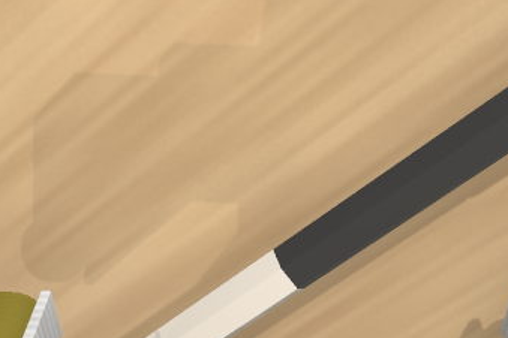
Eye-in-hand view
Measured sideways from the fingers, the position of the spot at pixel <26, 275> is 2in to the left.
